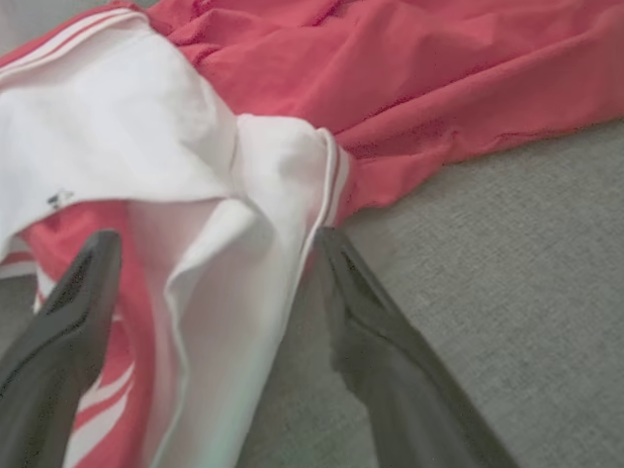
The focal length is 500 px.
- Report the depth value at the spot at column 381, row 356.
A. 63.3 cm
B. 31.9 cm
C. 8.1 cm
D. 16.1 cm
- C. 8.1 cm
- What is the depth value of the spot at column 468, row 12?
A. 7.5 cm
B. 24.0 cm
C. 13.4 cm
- B. 24.0 cm
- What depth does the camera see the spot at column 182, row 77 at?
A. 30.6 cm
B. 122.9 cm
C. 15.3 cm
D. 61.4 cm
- C. 15.3 cm
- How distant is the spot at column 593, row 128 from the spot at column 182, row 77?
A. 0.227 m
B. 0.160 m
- B. 0.160 m
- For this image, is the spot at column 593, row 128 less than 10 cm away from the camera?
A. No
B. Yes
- A. No
